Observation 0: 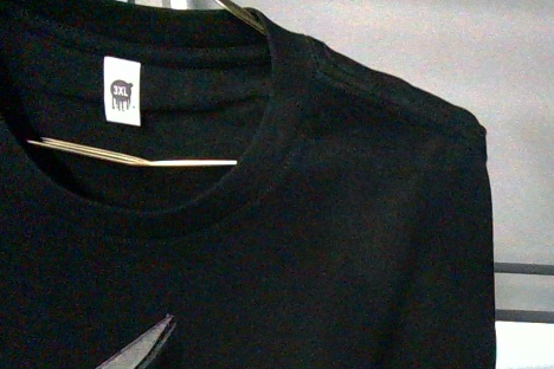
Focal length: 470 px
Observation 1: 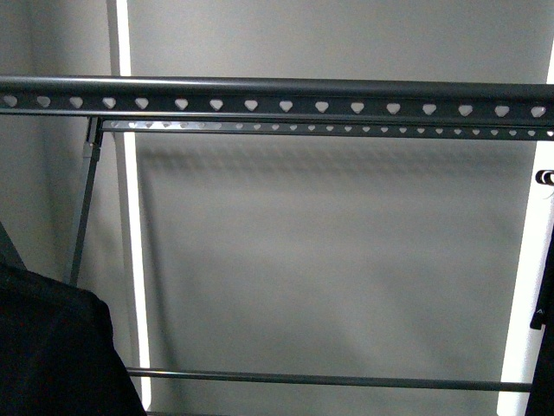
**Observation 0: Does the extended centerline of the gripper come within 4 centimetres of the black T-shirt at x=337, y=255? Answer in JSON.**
{"result": false}

